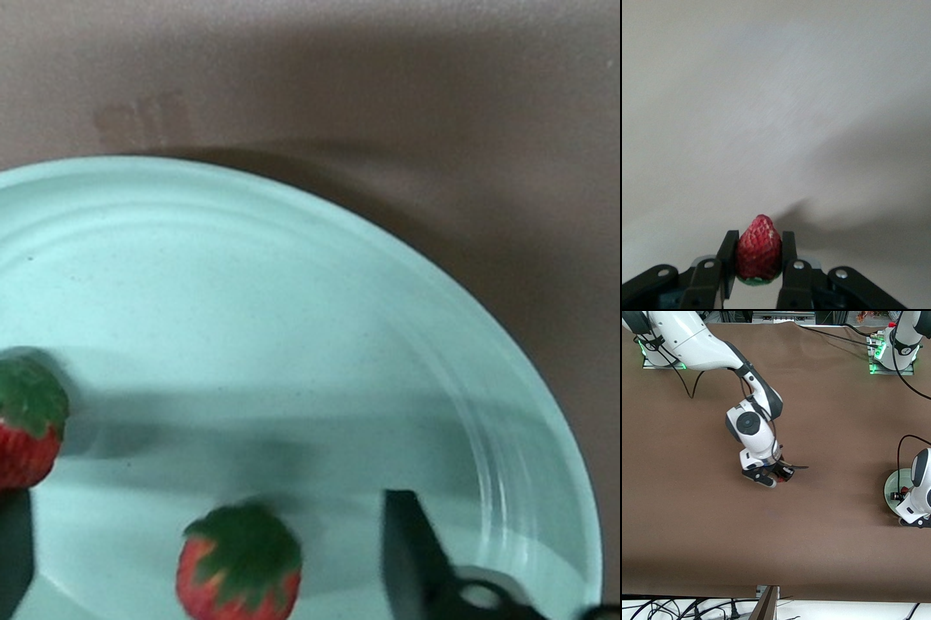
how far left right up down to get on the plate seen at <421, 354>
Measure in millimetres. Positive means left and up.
[-48, 41]
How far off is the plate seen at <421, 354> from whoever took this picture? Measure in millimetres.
149
